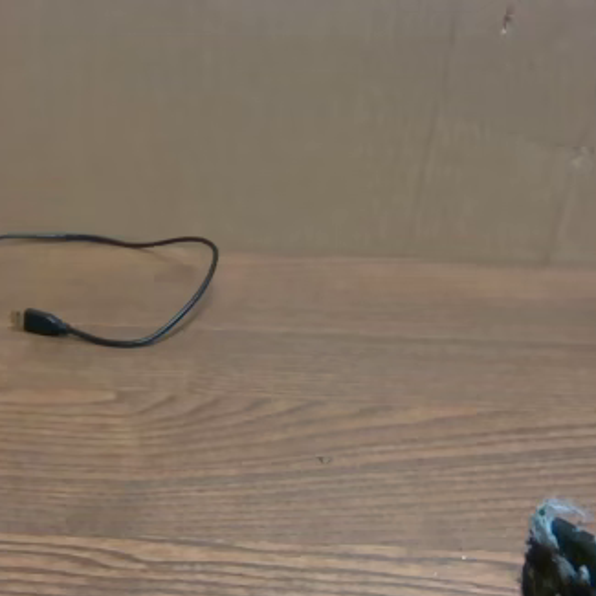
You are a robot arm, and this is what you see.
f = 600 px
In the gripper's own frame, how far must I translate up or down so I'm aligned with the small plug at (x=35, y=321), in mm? 124 mm down
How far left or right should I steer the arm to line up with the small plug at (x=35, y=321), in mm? 162 mm to the left
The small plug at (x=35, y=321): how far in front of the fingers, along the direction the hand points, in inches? 13.7 in
